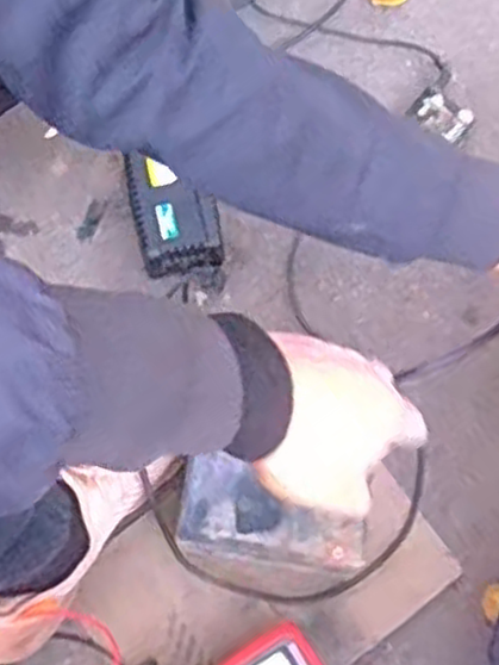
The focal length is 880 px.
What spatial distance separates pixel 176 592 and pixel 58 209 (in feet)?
1.295

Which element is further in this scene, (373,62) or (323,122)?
(373,62)

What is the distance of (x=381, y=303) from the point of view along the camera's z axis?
887 mm

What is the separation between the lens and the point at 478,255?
51.0cm

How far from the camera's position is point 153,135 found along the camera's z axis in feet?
1.476

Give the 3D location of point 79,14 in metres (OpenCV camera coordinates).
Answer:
(-0.081, -0.151, 0.402)

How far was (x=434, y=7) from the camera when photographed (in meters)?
0.985

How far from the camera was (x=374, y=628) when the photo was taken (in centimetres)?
78.0

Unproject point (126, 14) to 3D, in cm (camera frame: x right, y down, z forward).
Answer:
(-5.9, -15.4, 41.0)

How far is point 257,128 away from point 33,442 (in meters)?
0.212

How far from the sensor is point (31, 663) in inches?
30.18

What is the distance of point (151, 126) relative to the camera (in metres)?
0.446

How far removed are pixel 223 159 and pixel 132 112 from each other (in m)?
0.054

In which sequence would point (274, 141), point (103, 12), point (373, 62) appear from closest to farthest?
1. point (103, 12)
2. point (274, 141)
3. point (373, 62)

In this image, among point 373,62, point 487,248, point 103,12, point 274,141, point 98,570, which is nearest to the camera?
point 103,12

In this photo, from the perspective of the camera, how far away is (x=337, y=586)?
790 mm

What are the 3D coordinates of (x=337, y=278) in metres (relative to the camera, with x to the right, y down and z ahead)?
(0.088, -0.056, 0.886)

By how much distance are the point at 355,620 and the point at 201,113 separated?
1.651ft

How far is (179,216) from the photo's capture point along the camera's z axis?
0.836 m

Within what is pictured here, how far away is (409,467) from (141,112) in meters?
0.495

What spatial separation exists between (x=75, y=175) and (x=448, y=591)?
0.538 metres

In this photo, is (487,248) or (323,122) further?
(487,248)

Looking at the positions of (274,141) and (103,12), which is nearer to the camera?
(103,12)
